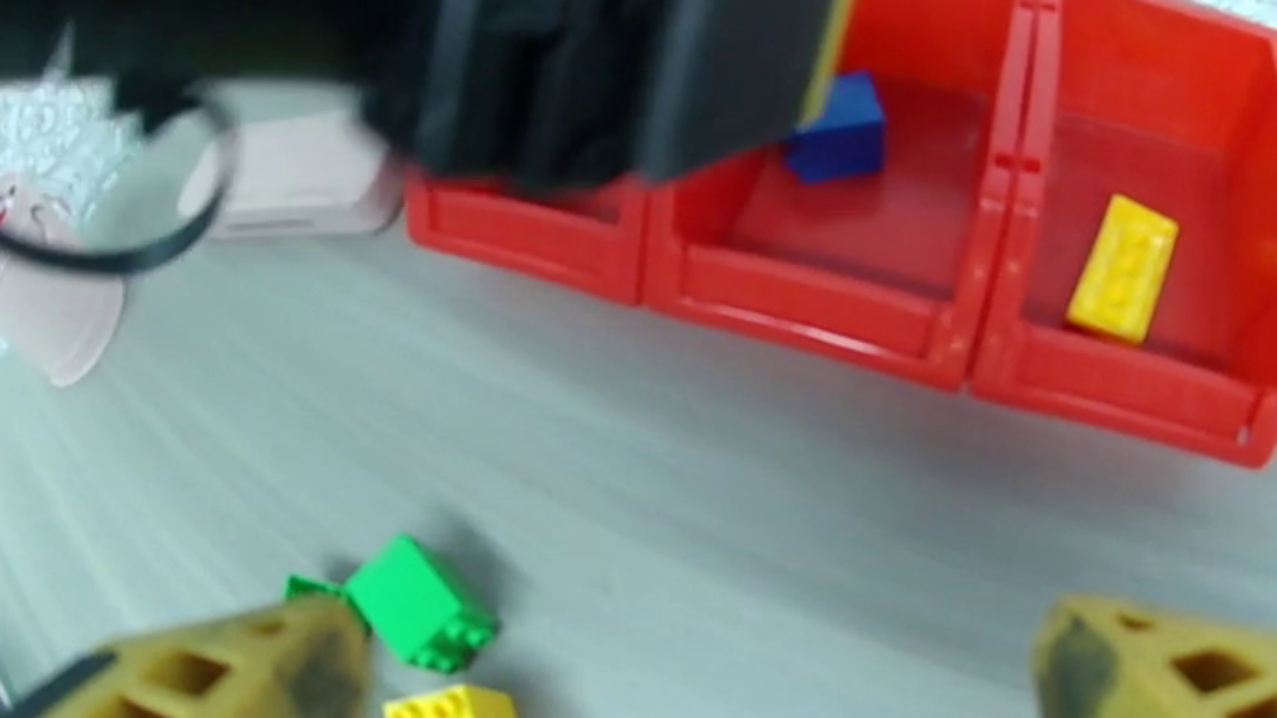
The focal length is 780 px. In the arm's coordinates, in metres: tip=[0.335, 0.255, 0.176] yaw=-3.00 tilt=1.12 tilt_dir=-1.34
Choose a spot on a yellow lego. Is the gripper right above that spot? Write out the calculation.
Yellow lego: pixel (1118, 291)
Where the gripper would land: (811, 715)
Gap right in the image ≈ 0.132 m
Gap up in the image ≈ 0.137 m
Image right, in the arm's axes = (cos(yaw), sin(yaw)) = (cos(-3.00), sin(-3.00)) = (-0.990, -0.141)
Image up, in the arm's axes = (-sin(yaw), cos(yaw)) = (0.141, -0.990)
Move = gap right × image right + gap up × image up = 0.132 × (-0.990, -0.141) + 0.137 × (0.141, -0.990) = (-0.111, -0.154) m
Goal = tip + move = (0.335, 0.255) + (-0.111, -0.154) = (0.224, 0.101) m
Length of the move = √((-0.111)² + (-0.154)²) = 0.190 m
Lined up (within 0.02 m)? 0.190 ≥ 0.02, so no
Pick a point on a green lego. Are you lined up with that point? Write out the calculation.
Green lego: pixel (408, 593)
Where the gripper would land: (811, 715)
Gap right in the image ≈ -0.133 m
Gap up in the image ≈ 0.037 m
Image right, in the arm's axes = (cos(yaw), sin(yaw)) = (cos(-3.00), sin(-3.00)) = (-0.990, -0.141)
Image up, in the arm's axes = (-sin(yaw), cos(yaw)) = (0.141, -0.990)
Move = gap right × image right + gap up × image up = -0.133 × (-0.990, -0.141) + 0.037 × (0.141, -0.990) = (0.137, -0.018) m
Goal = tip + move = (0.335, 0.255) + (0.137, -0.018) = (0.472, 0.237) m
Length of the move = √(0.137² + (-0.018)²) = 0.138 m
Lined up (within 0.02 m)? 0.138 ≥ 0.02, so no
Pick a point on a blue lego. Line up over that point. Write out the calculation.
Blue lego: pixel (841, 143)
Where the gripper would land: (811, 715)
Gap right in the image ≈ 0.030 m
Gap up in the image ≈ 0.219 m
Image right, in the arm's axes = (cos(yaw), sin(yaw)) = (cos(-3.00), sin(-3.00)) = (-0.990, -0.141)
Image up, in the arm's axes = (-sin(yaw), cos(yaw)) = (0.141, -0.990)
Move = gap right × image right + gap up × image up = 0.030 × (-0.990, -0.141) + 0.219 × (0.141, -0.990) = (0.001, -0.221) m
Goal = tip + move = (0.335, 0.255) + (0.001, -0.221) = (0.336, 0.034) m
Length of the move = √(0.001² + (-0.221)²) = 0.221 m
Lined up before moving (within 0.02 m)? 0.221 ≥ 0.02, so no
